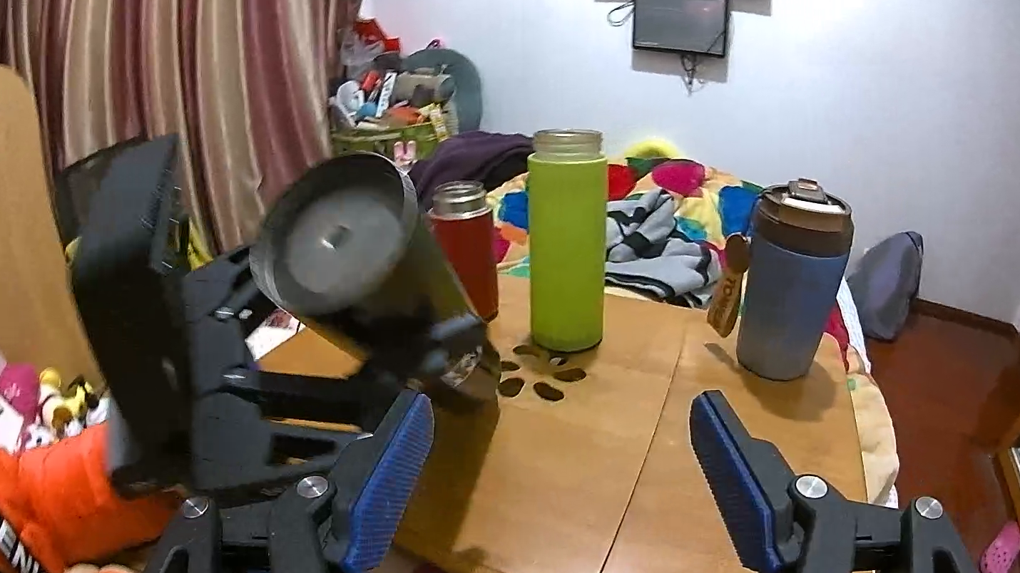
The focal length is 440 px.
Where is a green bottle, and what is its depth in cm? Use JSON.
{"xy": [568, 163], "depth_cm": 30.9}
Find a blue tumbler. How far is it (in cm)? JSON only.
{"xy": [802, 228], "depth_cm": 26.9}
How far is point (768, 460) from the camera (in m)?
0.079
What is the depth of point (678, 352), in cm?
37.7
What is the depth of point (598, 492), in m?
0.244
